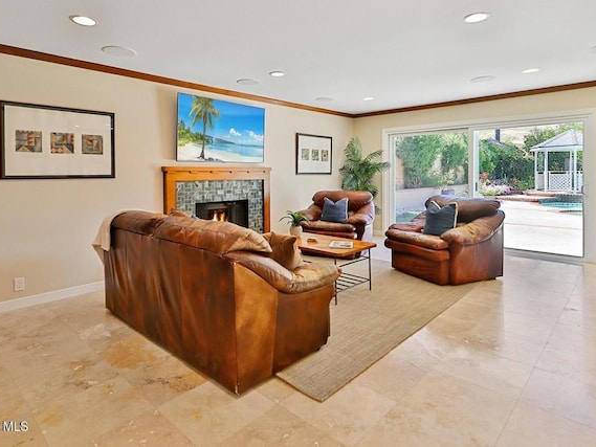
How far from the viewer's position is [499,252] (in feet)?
14.7

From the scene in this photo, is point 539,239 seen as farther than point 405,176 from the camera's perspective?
No

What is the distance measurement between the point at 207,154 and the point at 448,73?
3.10 metres

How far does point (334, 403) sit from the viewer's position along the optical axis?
2.11 m

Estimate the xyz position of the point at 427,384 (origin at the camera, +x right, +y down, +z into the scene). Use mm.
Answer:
(765, 951, 2305)

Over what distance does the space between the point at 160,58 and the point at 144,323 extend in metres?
2.57

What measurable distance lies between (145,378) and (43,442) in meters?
0.62

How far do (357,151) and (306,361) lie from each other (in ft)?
17.8

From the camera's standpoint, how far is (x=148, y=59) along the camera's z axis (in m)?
3.82

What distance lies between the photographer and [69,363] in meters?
2.53

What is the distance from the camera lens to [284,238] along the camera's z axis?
102 inches

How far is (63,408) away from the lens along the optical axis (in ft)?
6.70

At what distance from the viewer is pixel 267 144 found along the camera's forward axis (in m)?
5.95

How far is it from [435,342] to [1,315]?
12.1 feet

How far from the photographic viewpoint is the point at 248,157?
18.2 feet

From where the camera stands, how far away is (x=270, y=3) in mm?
2654

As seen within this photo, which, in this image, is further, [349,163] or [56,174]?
[349,163]

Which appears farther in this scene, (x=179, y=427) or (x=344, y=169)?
(x=344, y=169)

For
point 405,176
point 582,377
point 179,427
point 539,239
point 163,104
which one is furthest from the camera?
point 405,176

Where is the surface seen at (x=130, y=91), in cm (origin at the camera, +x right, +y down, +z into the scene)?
(-188, -148, 428)

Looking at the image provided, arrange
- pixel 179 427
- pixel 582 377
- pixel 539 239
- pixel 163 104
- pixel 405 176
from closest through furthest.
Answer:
1. pixel 179 427
2. pixel 582 377
3. pixel 163 104
4. pixel 539 239
5. pixel 405 176

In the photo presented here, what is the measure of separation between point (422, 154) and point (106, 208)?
17.1ft

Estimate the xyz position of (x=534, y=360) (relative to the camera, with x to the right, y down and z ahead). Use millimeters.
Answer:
(1554, 901, 2587)
